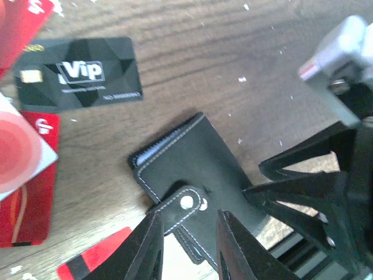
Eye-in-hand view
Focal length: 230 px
<question>Gripper pointing at the card holder at column 192, row 158 with under 1 inch of offset from its axis?</question>
<answer>Yes</answer>
<question>How far must you still advance to be level with the card holder at column 192, row 158? Roughly is fine. Reply in plain English.</question>
<answer>Close to 3 inches.</answer>
